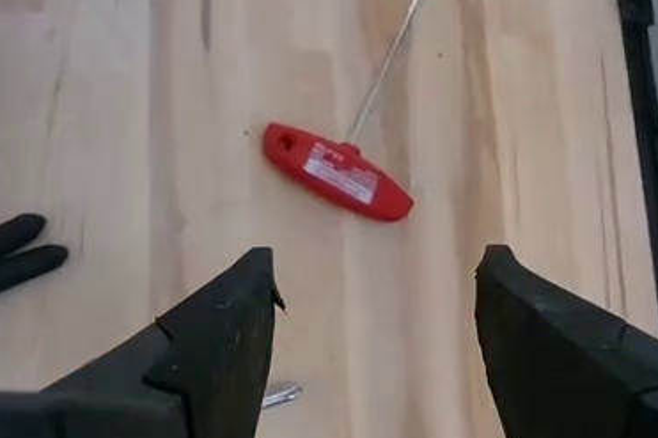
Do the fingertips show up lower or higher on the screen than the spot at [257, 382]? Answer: higher
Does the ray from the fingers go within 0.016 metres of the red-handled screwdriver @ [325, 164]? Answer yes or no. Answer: no
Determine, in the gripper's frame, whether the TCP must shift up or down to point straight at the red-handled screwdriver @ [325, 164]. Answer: down
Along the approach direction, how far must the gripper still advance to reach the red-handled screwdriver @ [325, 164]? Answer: 0.151 metres
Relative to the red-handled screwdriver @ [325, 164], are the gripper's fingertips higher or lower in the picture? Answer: lower
